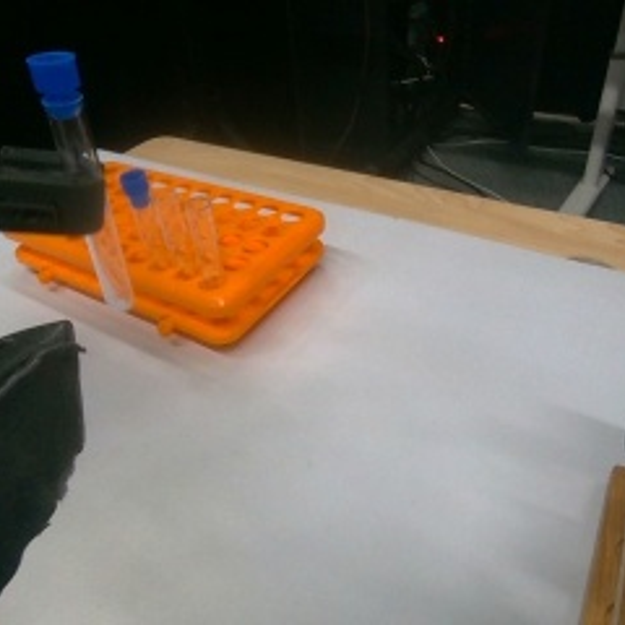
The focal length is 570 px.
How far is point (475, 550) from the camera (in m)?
0.25
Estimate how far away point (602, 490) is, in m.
0.27
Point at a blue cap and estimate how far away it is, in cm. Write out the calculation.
Position in the image: (53, 69)
Edges: (49, 53), (65, 119)
Size in the image = sqrt((65 - 49)^2 + (119 - 53)^2) = 68 px
Real size: about 2.3 cm
Distance = focal length * real size / size in the image = 570 * 2.3 / 68 = 19.3 cm
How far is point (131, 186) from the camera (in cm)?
33.4
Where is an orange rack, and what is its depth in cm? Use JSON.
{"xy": [194, 305], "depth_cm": 35.2}
